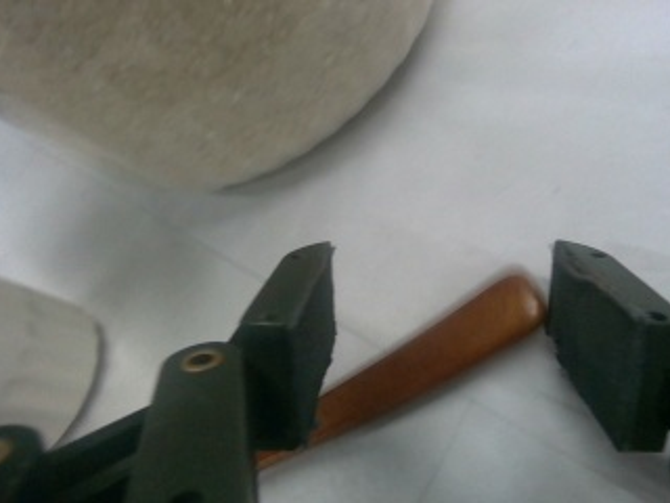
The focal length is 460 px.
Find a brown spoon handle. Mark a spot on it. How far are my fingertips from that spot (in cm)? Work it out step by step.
Where the fingertips would meet: at (437, 277), depth ≈ 11.2 cm
Brown spoon handle: at (501, 315), depth ≈ 11.0 cm
Ahead = object depth - fingertip depth = 11.0 - 11.2 = -0.2 cm
Right of the fingertips ≈ 1.5 cm
Down from the fingertips ≈ 0.9 cm
Straight-line distance = √(ahead² + right² + down²) = √((-0.2)² + 1.5² + 0.9²) = 1.8 cm
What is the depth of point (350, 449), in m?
0.117
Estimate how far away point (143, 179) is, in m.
0.153
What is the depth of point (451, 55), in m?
0.164
